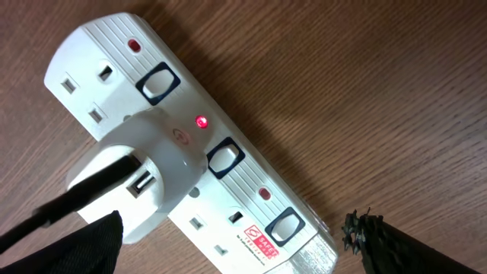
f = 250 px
### If I wanted my jaws lined up with the small red marking located at (262,243), how far would I slide sideways?
Something like 0.5in right.

### From the gripper's perspective, how far above or below its aim is the small red marking located at (262,243)?
You need 1.8in down.

### How far off is the small red marking located at (262,243) from whoever took this picture?
I'd estimate 5.7in.

